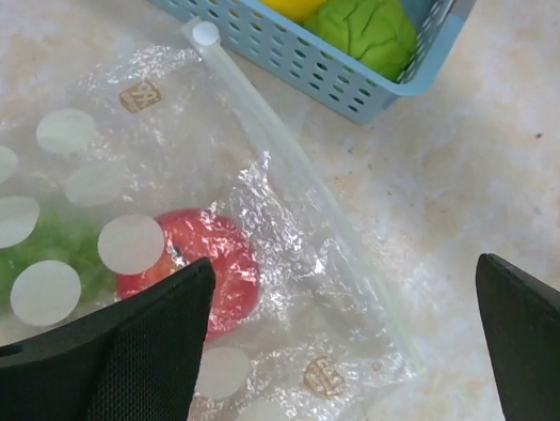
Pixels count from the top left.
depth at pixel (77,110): 31 cm
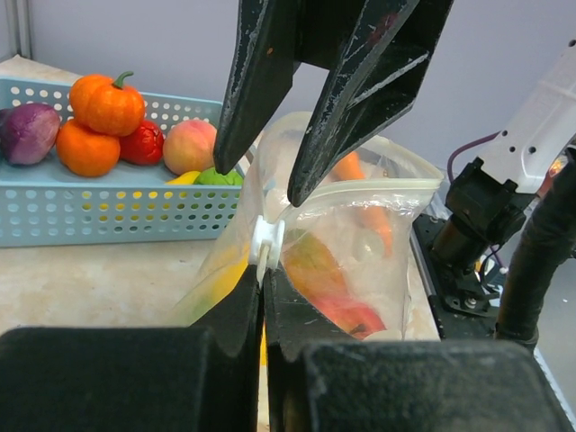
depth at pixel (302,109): 75 cm
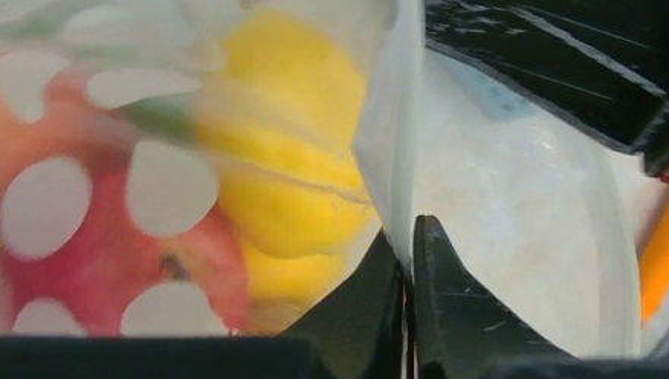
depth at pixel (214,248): 22 cm
